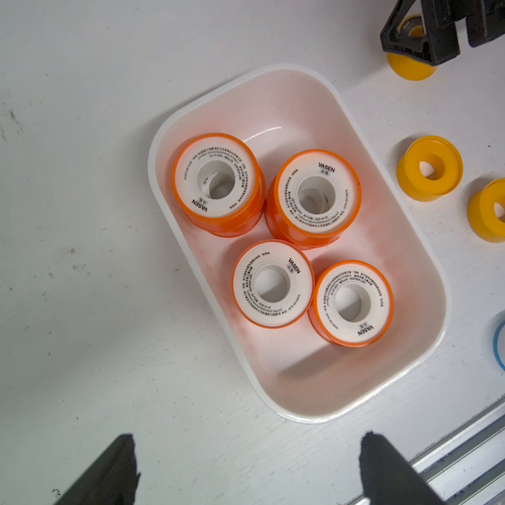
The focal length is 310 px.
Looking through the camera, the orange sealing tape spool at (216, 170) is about 0.258 meters away.
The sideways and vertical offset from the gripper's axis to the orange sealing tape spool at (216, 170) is 0.036 meters to the left and 0.043 meters up.
